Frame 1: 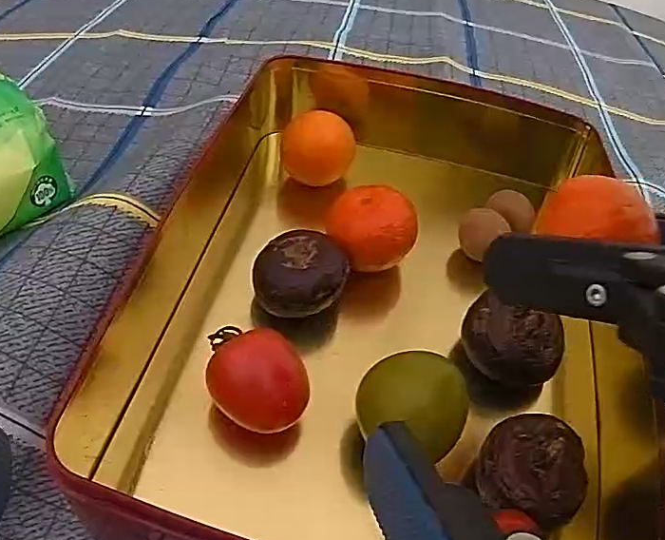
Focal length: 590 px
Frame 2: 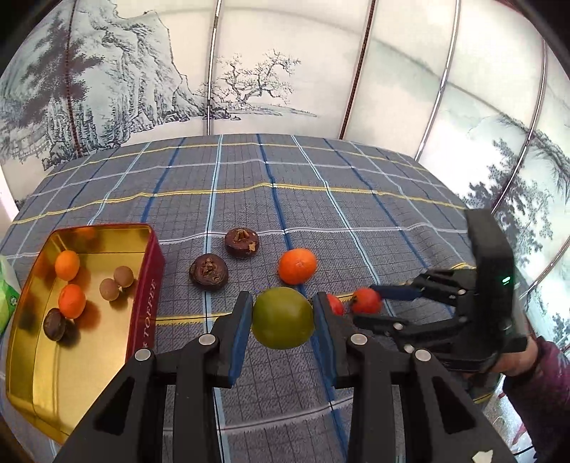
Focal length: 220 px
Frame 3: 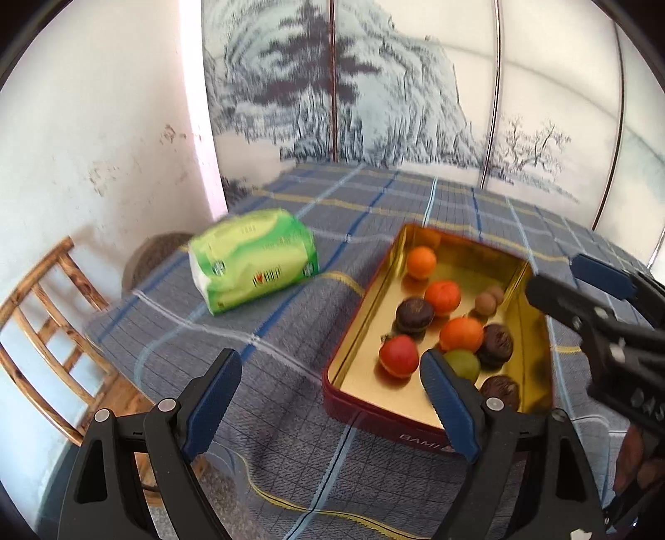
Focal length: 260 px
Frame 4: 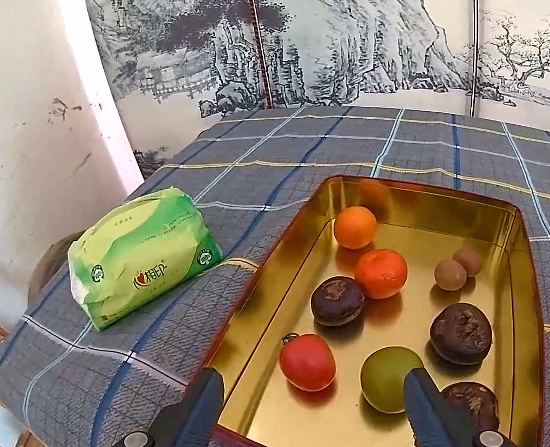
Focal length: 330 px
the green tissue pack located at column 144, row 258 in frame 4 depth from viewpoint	26.1 centimetres.
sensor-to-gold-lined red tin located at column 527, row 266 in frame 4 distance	18.1 centimetres.
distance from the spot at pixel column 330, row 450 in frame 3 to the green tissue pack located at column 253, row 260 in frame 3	18.9 centimetres.
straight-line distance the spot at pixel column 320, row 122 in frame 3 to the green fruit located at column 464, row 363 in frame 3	79.4 centimetres.
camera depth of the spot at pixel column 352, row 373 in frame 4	19.1 centimetres.
